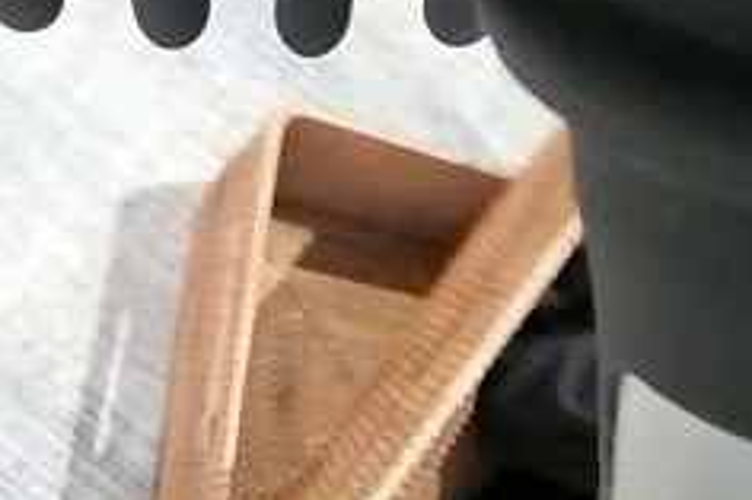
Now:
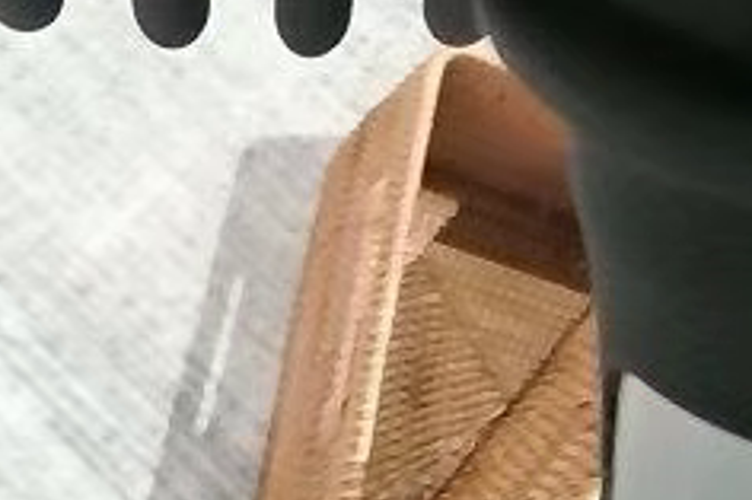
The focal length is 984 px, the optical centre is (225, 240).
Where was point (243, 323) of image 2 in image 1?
[131, 354]
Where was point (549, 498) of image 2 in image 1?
[360, 486]
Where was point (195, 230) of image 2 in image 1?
[84, 277]
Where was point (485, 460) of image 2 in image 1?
[327, 457]
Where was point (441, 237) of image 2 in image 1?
[299, 262]
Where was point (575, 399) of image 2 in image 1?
[388, 403]
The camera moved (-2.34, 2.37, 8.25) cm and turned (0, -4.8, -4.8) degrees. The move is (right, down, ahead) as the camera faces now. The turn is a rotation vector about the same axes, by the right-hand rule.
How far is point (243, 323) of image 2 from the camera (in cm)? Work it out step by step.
Same point in image 1: (131, 354)
Lens distortion: small
With the camera's turn undone = (131, 354) rotated by (0, 4.8, 4.8) degrees = (204, 349)
Parallax in x = 204 − 243 = -39 px
Pixels from centre = 204 − 225 = -21 px
Depth = (focal length × move right − pixels from centre × move ahead) ÷ parallax = (984 × (-2.34) − (-21) × 8.25) ÷ (-39) = (-2302.56 − (-173.25)) ÷ (-39) = -2129.31 ÷ (-39) = 54.6 cm
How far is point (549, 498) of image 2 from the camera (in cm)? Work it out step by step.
Same point in image 1: (360, 486)
Lens distortion: small
With the camera's turn undone = (360, 486) rotated by (0, 4.8, 4.8) degrees = (424, 504)
Parallax in x = 424 − 549 = -125 px
Pixels from centre = 424 − 225 = 199 px
Depth = (focal length × move right − pixels from centre × move ahead) ÷ parallax = (984 × (-2.34) − 199 × 8.25) ÷ (-125) = (-2302.56 − 1641.75) ÷ (-125) = -3944.31 ÷ (-125) = 31.6 cm
